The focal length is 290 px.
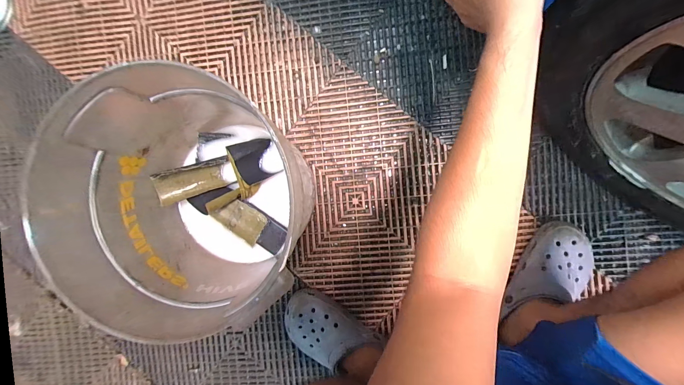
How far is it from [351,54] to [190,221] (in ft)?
1.506

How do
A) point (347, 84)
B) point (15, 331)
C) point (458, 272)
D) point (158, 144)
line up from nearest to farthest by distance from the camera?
point (458, 272)
point (158, 144)
point (347, 84)
point (15, 331)

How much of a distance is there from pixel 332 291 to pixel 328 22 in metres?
0.551

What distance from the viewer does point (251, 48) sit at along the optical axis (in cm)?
60.2

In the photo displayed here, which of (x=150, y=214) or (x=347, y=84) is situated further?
(x=347, y=84)

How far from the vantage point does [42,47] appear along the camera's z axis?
59.9 cm

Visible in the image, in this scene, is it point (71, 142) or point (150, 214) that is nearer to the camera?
point (71, 142)

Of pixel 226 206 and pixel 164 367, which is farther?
pixel 164 367

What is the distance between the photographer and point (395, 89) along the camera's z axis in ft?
1.945

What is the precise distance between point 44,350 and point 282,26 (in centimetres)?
87.9

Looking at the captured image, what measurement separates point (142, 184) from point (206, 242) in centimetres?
16.9

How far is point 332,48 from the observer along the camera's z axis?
23.49 inches

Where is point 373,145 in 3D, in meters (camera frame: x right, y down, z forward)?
(0.065, -0.097, 0.600)

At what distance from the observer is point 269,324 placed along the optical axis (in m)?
0.624

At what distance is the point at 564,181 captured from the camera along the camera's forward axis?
1.882ft

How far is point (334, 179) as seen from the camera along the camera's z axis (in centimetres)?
60.8

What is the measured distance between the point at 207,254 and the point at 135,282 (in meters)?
0.138

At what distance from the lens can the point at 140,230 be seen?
462 mm

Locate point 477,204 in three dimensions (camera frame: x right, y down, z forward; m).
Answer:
(0.114, 0.010, 0.246)

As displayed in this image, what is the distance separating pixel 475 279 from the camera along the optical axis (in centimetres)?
24.3

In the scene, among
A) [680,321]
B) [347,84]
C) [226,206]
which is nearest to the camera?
[680,321]

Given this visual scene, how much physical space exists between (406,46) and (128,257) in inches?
23.80

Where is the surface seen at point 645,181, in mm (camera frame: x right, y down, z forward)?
(498, -19, 479)
